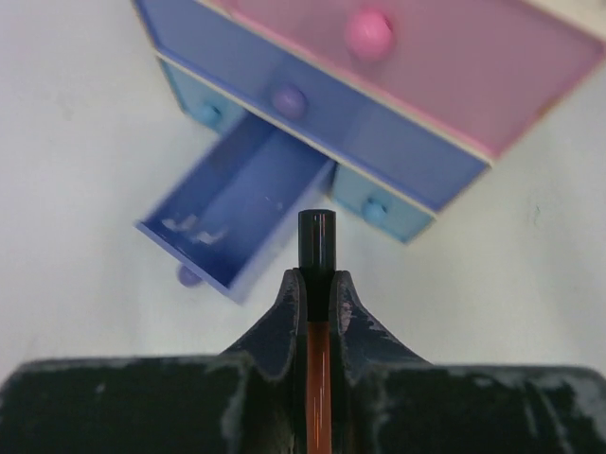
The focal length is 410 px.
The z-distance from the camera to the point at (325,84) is 8.5 inches.
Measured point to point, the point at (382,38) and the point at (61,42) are 14.1 inches apart.
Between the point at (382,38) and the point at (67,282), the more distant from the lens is the point at (67,282).
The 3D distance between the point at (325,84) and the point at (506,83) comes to 3.7 inches.
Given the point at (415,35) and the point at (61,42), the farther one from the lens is the point at (61,42).
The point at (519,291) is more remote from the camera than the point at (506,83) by 7.2 inches.
